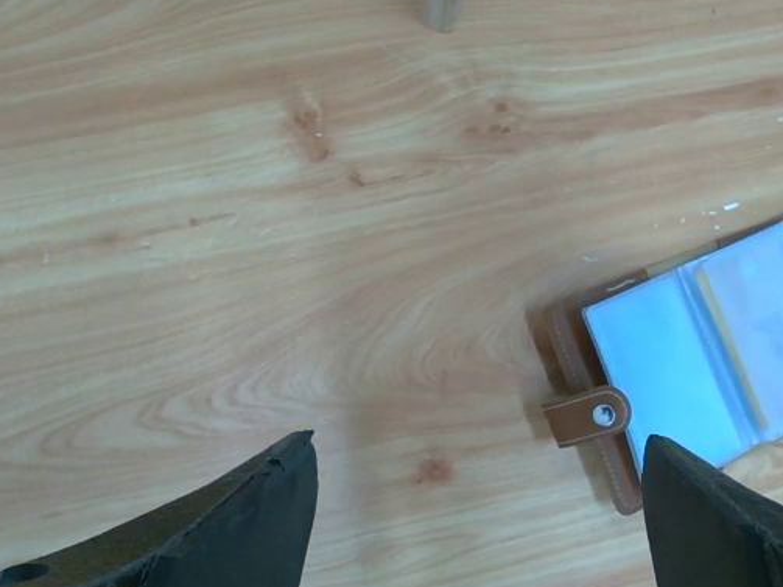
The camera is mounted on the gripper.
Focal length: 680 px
Question: Is the card holder at [713, 291] to your left, gripper-wise?
Answer: no

Question: Determine if the end effector, advanced 9 cm along its pointing direction, would still be short of the card holder at [713, 291].
Answer: yes

